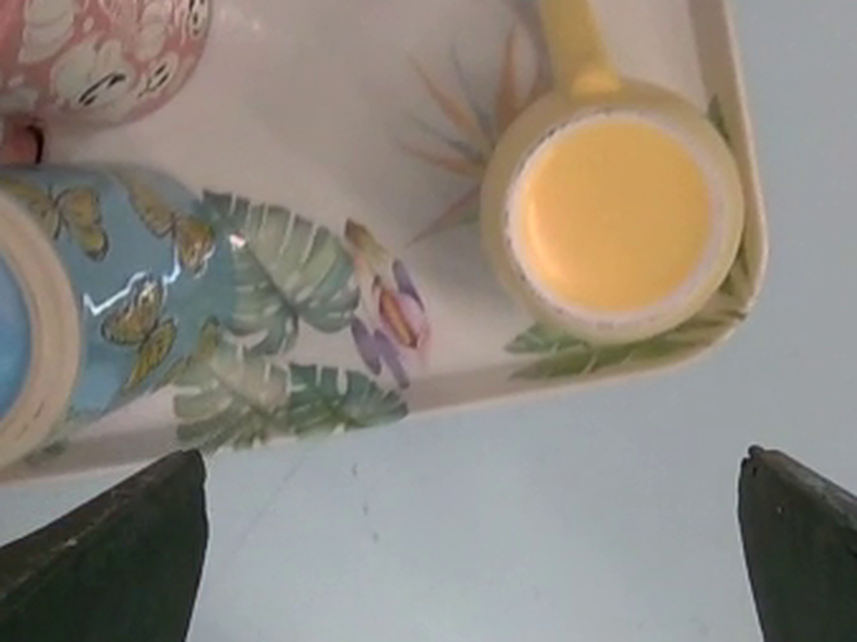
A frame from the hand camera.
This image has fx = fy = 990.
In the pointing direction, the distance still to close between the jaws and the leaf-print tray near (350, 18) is 230 mm.
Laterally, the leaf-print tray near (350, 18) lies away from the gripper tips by 44 mm to the left.
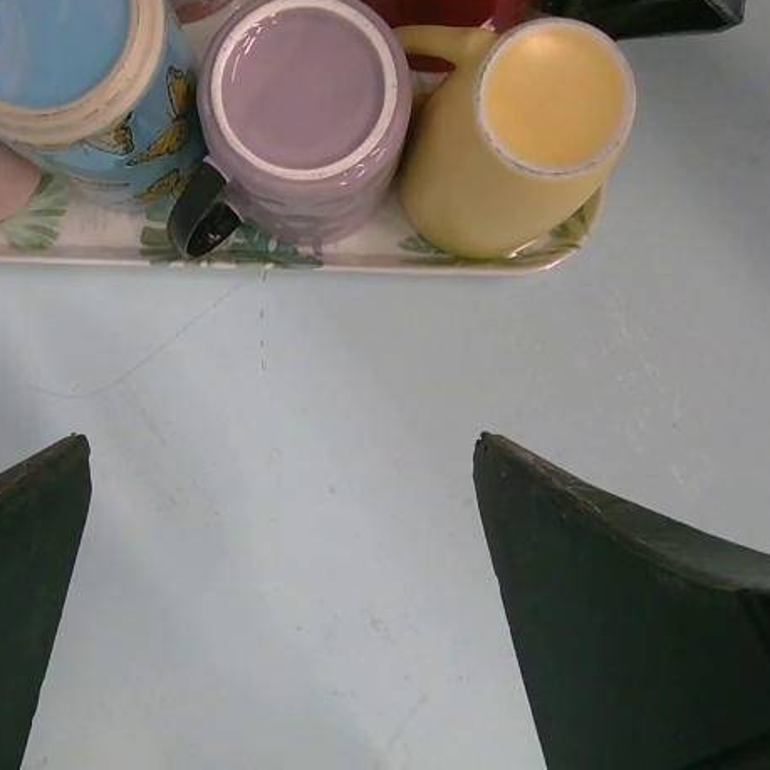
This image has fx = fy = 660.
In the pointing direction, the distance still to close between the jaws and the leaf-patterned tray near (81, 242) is 186 mm.
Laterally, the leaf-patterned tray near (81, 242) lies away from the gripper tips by 105 mm to the left.
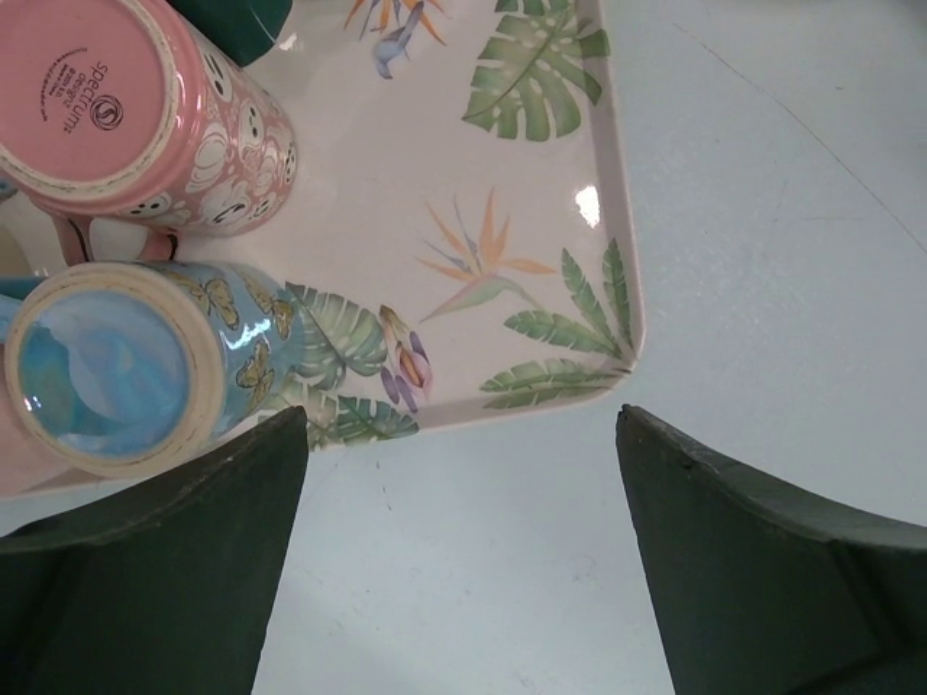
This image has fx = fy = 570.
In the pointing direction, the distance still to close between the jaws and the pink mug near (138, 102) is 110 mm.
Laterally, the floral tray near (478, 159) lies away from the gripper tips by 8 mm to the right.
